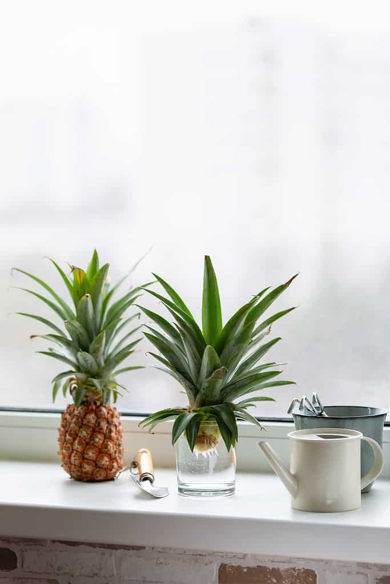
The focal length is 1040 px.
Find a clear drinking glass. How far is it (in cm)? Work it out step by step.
Position in the image: (205, 464)
Endpoints: (202, 422), (208, 496)
Span in pixels = sqrt((208 - 202)^2 + (496 - 422)^2) = 74 px
Physical span: about 9.9 cm
Depth = focal length * physical span / span in pixels = 1040 * 9.9 / 74 = 139.1 cm
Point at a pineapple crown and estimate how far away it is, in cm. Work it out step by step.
Position in the image: (214, 359)
Endpoints: (191, 450), (209, 257)
Span in pixels = sqrt((209 - 191)^2 + (450 - 257)^2) = 194 px
Physical span: about 25.8 cm
Depth = focal length * physical span / span in pixels = 1040 * 25.8 / 194 = 138.3 cm
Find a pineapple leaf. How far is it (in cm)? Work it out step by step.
Position in the image: (210, 305)
Endpoints: (209, 256), (212, 345)
Span in pixels = sqrt((212 - 209)^2 + (345 - 256)^2) = 89 px
Physical span: about 11.9 cm
Depth = focal length * physical span / span in pixels = 1040 * 11.9 / 89 = 139.1 cm
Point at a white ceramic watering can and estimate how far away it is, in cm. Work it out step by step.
Position in the image: (325, 468)
Endpoints: (271, 466), (381, 470)
Span in pixels = sqrt((381 - 271)^2 + (470 - 466)^2) = 110 px
Physical span: about 13.9 cm
Depth = focal length * physical span / span in pixels = 1040 * 13.9 / 110 = 131.4 cm
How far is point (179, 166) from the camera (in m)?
1.664
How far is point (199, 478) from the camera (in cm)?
138.7
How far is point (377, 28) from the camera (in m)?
1.567
